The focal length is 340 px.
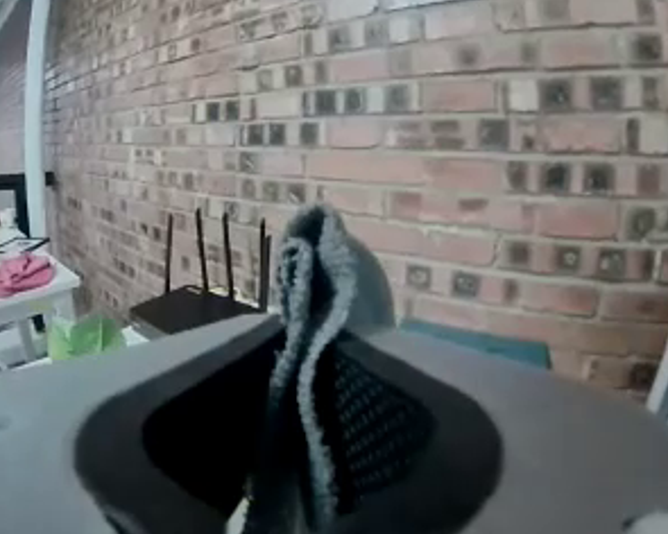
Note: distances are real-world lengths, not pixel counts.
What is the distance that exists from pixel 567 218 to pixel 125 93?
122.4 cm

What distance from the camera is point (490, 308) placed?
0.562m

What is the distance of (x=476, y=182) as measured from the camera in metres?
0.504

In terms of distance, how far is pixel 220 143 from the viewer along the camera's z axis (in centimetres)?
74.0

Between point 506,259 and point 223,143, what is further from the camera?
point 223,143

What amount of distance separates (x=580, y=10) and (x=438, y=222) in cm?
39.2

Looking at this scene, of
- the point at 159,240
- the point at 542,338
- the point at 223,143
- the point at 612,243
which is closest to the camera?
the point at 612,243

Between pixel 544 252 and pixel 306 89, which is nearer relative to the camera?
pixel 544 252

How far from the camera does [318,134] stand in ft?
1.997

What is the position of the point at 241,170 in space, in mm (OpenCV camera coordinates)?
(-209, -209, 730)

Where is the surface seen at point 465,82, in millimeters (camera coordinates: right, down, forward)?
(210, -268, 457)

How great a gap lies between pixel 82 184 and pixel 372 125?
1323 millimetres

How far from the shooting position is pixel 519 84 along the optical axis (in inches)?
16.65

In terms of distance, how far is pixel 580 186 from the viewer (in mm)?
435

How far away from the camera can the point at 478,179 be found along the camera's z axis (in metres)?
0.502

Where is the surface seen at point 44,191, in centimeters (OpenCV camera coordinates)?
(-133.8, -25.5, 125.5)

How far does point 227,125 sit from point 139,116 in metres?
0.424

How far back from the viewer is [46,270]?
2.559 feet

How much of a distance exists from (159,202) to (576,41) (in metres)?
1.050

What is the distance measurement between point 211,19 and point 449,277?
2.564 feet

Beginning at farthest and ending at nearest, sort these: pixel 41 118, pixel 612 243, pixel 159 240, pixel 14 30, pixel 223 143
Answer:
pixel 14 30 → pixel 41 118 → pixel 159 240 → pixel 223 143 → pixel 612 243

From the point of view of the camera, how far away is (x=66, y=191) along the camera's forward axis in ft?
4.419

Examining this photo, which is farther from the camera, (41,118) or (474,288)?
(41,118)
